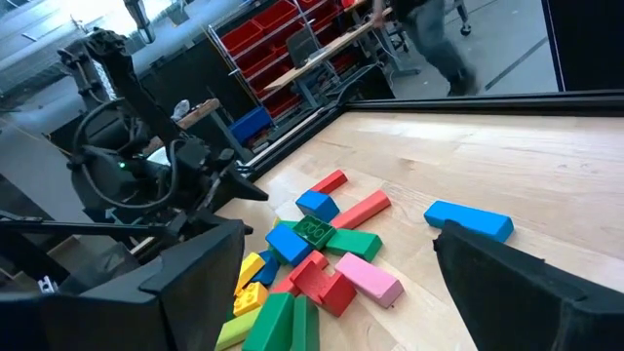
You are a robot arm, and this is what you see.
Dragging both straight at the camera, does the blue block at <492, 224> reach it after the long red block at <375, 203>?
No

If the camera may only move in a straight line, which of the blue block at <492, 224> or the blue brick at <285, 240> is the shorter trip to bump?
The blue block

After a quarter turn to the right, which edge would the blue block at <492, 224> be closer to, the bottom or top?
Bottom

If you flipped this picture across its vertical axis, on which side of the blue block at <492, 224> would the blue brick at <285, 240> be: right or left?
Right

Is the statement 'the long red block at <375, 203> is to the right of the gripper, as the camera sees it' true or false?
True

